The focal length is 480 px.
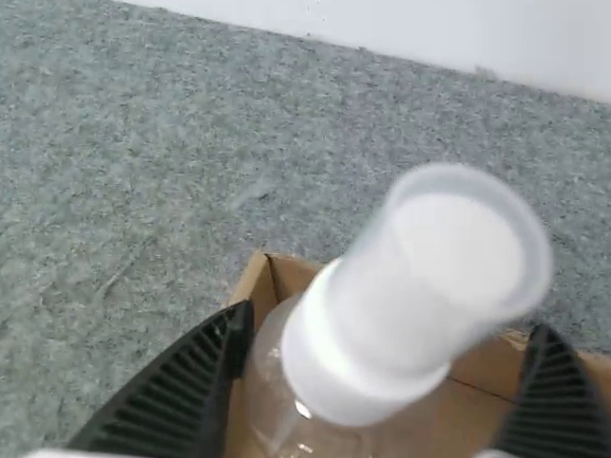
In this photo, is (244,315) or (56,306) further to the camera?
(56,306)

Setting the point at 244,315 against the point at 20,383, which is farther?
the point at 20,383

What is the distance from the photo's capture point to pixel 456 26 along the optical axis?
0.850 ft

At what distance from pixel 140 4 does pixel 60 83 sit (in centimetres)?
7.2

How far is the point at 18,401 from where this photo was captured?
18.7cm

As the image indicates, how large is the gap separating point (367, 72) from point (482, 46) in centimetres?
6.4

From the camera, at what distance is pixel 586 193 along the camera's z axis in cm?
24.9

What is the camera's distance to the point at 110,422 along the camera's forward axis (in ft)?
0.27

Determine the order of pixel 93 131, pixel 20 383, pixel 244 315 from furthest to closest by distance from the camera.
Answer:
pixel 93 131
pixel 20 383
pixel 244 315

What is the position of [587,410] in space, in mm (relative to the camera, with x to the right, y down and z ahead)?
(53, 34, 90)

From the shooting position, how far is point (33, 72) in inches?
10.95

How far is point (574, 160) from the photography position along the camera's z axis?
25.5cm

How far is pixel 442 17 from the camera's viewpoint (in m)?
0.26

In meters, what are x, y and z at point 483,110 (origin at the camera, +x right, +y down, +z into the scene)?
(0.101, -0.068, 0.272)

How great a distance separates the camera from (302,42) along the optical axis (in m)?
0.29

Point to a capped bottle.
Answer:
(424,277)
